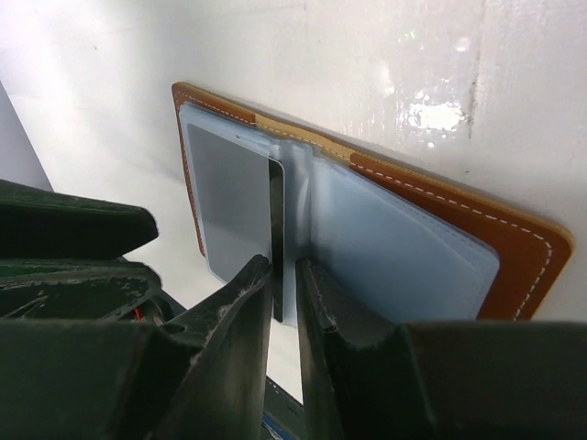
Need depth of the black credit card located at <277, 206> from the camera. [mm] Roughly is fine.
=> It's 136 mm away.
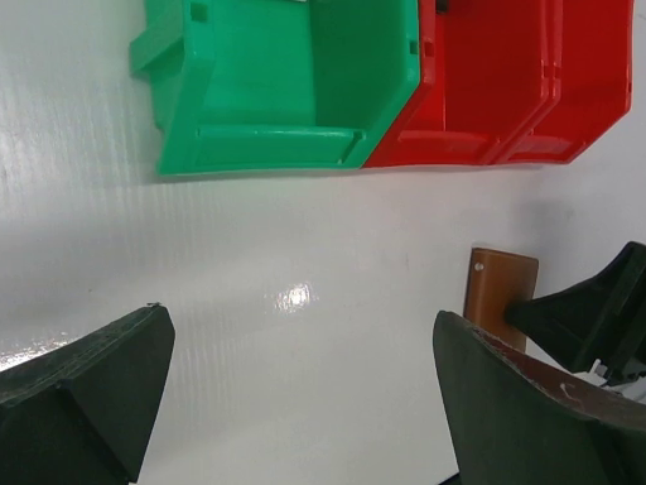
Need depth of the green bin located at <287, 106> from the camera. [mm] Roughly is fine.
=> It's 287 mm away.
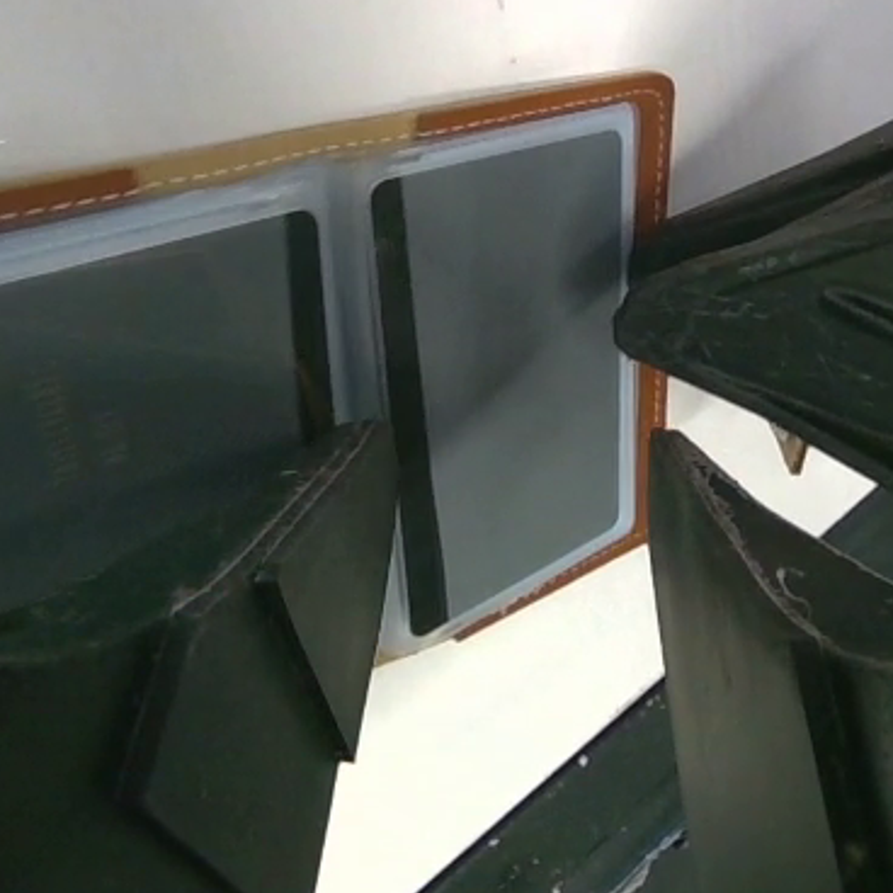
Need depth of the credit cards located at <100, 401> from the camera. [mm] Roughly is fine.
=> It's 125 mm away.
